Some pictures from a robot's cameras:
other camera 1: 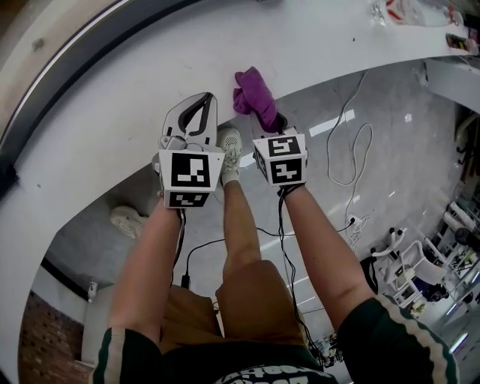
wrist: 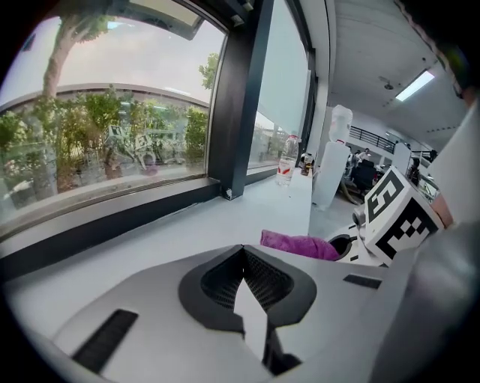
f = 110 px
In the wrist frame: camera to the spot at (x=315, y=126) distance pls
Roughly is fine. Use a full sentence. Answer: The camera sees the spot at (x=315, y=126) at a depth of 207 centimetres.
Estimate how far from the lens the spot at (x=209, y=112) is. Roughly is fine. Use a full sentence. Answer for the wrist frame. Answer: The spot at (x=209, y=112) has a depth from the camera of 32 centimetres.
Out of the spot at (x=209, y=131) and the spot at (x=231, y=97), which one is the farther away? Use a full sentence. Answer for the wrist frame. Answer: Of the spot at (x=209, y=131) and the spot at (x=231, y=97), the one sitting further away is the spot at (x=209, y=131).
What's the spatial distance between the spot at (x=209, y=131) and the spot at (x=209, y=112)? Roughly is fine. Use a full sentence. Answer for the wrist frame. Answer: The vector from the spot at (x=209, y=131) to the spot at (x=209, y=112) has a length of 6 centimetres.
